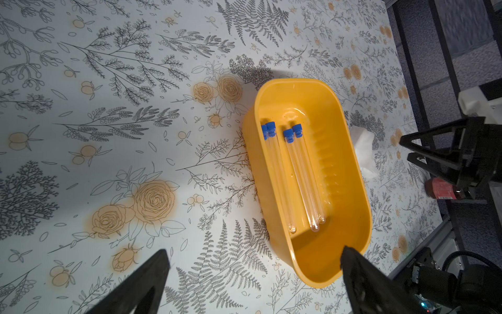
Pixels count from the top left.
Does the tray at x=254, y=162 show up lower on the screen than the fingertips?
no
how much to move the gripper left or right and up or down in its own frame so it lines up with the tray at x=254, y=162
right 0.1 centimetres, down 2.4 centimetres
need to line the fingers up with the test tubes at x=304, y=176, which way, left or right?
right
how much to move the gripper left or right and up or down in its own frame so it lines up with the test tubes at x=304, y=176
right 8.4 centimetres, down 7.2 centimetres
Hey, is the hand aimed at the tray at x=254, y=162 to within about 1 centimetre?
no
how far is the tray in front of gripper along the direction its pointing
about 14.0 centimetres
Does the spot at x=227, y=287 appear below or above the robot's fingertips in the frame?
below
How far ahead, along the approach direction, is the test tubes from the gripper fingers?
about 18.3 centimetres
